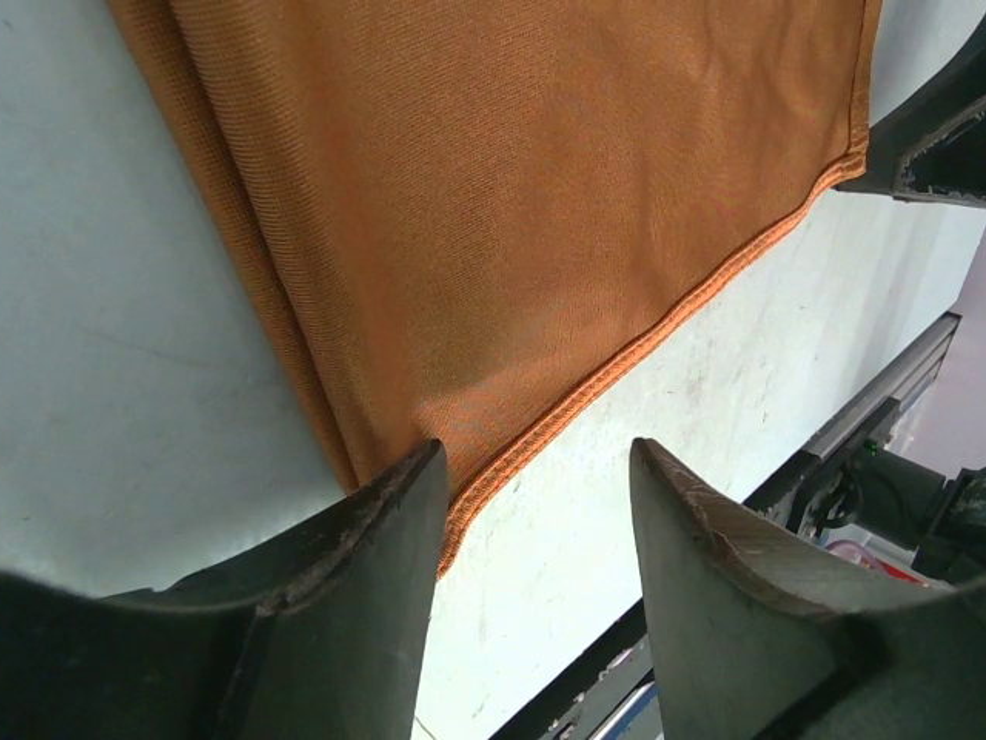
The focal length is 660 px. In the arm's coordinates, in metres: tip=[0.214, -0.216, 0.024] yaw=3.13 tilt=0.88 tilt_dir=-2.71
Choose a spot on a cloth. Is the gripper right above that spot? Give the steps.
Cloth: pixel (496, 173)
Where the gripper would land: (485, 427)
Gap right in the image ≈ 0.006 m
Gap up in the image ≈ 0.058 m
Image right, in the arm's axes = (cos(yaw), sin(yaw)) = (cos(3.13), sin(3.13)) = (-1.000, 0.012)
Image up, in the arm's axes = (-sin(yaw), cos(yaw)) = (-0.012, -1.000)
Move = gap right × image right + gap up × image up = 0.006 × (-1.000, 0.012) + 0.058 × (-0.012, -1.000) = (-0.007, -0.058) m
Target = tip + move = (0.214, -0.216) + (-0.007, -0.058) = (0.207, -0.274) m
Distance to move = √((-0.007)² + (-0.058)²) = 0.058 m
Lined up (within 0.02 m)? 0.058 ≥ 0.02, so no
